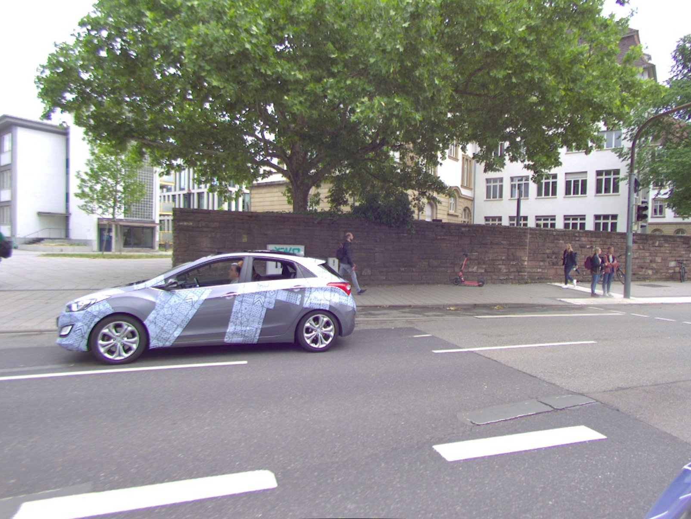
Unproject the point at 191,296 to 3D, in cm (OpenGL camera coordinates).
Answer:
(-209, -48, -585)

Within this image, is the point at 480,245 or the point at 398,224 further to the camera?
the point at 480,245

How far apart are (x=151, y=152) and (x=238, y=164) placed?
3.72m

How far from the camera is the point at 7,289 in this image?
11785 mm

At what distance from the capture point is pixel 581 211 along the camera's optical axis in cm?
3524

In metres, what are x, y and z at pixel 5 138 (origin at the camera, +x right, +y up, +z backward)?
(-31.83, 10.91, -40.61)

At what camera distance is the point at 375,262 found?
596 inches

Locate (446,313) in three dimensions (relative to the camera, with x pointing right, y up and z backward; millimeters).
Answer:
(2425, -1248, -10254)

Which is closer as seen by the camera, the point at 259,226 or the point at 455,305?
the point at 455,305

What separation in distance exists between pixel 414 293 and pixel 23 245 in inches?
1470

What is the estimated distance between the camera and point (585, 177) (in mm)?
35234

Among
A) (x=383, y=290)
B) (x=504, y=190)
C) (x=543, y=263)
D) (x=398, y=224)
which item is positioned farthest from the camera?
(x=504, y=190)

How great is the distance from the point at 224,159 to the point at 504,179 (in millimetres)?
28632

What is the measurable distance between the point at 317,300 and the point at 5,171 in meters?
46.7

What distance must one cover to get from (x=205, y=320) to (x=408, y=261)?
419 inches

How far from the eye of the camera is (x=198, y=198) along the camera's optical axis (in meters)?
65.2

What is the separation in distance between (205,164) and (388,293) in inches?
560

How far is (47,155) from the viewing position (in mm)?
40849

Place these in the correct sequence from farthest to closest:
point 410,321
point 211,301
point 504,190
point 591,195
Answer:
1. point 504,190
2. point 591,195
3. point 410,321
4. point 211,301

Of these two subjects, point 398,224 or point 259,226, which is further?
point 398,224

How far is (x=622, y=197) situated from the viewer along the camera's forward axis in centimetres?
3343

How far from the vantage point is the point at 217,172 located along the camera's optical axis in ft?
76.3

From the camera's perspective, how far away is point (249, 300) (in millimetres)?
6060
